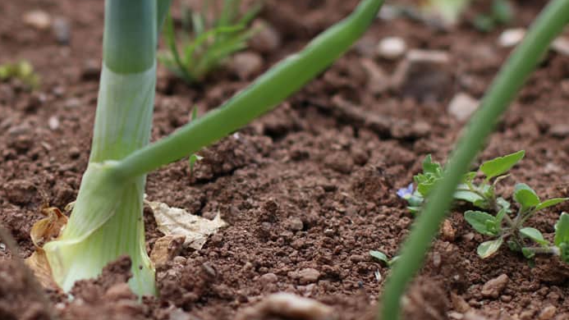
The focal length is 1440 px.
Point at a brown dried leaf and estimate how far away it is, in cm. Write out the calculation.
Position in the image: (185, 224)
Opposite edges: (147, 204), (214, 233)
Size in the image = √((214 − 147)² + (233 − 204)²) = 73 px
Actual size ≈ 2.2 cm
Depth = focal length × actual size / size in the image = 1440 × 2.2 / 73 = 43.4 cm
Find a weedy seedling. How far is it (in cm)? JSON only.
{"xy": [211, 30], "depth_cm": 49.0}
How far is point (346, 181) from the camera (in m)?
0.47
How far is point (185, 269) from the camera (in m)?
0.41
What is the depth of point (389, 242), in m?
0.44
